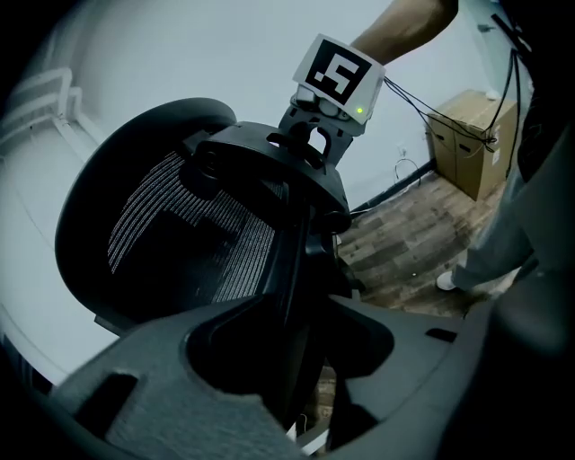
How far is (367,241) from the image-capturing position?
1.056m

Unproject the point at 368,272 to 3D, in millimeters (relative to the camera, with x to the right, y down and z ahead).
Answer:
(614, 330, 918)

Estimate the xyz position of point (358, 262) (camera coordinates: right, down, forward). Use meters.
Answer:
(0.577, 0.273, 1.017)

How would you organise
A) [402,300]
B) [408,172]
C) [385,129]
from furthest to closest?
[408,172] > [385,129] > [402,300]

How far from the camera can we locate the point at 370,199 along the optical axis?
1.141m

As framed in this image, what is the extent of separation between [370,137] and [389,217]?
0.681m

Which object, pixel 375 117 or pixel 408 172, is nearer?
pixel 375 117

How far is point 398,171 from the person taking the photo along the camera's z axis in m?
0.938

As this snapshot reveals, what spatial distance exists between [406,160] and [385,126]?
361mm

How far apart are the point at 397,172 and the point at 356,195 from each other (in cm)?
43.3

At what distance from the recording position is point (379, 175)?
98.8 cm

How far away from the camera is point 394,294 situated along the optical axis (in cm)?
70.5

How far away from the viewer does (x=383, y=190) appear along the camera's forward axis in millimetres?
1069

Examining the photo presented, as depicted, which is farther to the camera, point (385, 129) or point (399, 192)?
point (399, 192)

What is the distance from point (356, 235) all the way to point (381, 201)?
1.388ft

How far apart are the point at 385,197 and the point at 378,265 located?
0.663 meters

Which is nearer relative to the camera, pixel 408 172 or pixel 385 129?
pixel 385 129

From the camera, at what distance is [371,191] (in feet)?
3.581

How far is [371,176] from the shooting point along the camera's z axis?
100.1 cm

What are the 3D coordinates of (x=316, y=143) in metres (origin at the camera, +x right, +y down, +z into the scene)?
(0.204, -0.618, 0.865)

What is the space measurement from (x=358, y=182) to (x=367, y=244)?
0.534 metres

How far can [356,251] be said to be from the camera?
1.086 meters

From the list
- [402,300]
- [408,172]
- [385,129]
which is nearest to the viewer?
[402,300]
